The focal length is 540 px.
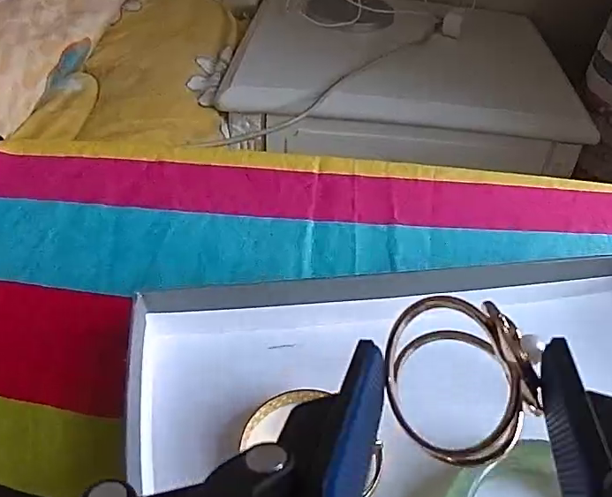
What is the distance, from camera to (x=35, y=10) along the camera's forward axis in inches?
27.37

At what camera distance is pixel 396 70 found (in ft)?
2.434

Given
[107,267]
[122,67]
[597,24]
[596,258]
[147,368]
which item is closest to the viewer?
[147,368]

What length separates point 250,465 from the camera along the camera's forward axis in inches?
3.26

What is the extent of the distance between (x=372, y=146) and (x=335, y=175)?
387mm

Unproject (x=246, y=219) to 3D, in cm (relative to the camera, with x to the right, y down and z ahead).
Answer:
(-3.5, -1.7, 31.8)

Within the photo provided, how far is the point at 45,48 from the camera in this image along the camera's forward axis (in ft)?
2.207

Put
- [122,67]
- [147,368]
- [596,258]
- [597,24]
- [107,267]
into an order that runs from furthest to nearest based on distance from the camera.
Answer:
1. [597,24]
2. [122,67]
3. [107,267]
4. [596,258]
5. [147,368]

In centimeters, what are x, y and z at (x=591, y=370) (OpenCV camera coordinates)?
(14.2, 6.5, 24.4)

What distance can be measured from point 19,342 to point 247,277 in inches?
5.17

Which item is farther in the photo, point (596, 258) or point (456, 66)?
point (456, 66)

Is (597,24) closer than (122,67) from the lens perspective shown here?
No

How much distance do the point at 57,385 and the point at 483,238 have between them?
252 millimetres

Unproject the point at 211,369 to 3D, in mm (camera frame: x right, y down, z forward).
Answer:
(-45, 54, 244)

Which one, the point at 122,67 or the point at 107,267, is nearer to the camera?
the point at 107,267

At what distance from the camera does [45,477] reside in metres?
0.210

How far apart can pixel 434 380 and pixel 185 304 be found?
12.1 centimetres

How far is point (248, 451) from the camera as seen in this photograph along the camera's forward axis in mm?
86

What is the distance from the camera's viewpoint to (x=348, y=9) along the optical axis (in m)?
0.867

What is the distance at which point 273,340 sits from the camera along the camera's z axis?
254 millimetres

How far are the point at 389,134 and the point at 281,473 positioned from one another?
2.160 ft

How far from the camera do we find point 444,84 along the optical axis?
724 millimetres

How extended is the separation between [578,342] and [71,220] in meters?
0.299
